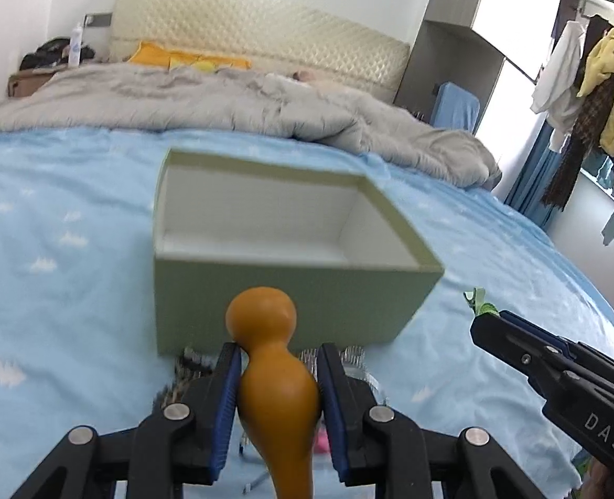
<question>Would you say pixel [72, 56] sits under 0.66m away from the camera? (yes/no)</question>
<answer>no</answer>
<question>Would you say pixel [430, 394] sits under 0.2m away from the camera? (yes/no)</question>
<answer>no</answer>
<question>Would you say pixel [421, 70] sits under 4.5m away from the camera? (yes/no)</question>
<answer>yes</answer>
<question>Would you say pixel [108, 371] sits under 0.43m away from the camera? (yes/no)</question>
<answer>yes</answer>
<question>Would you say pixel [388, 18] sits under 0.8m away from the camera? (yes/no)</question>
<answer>no</answer>
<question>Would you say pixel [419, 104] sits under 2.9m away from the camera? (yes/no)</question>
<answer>yes</answer>
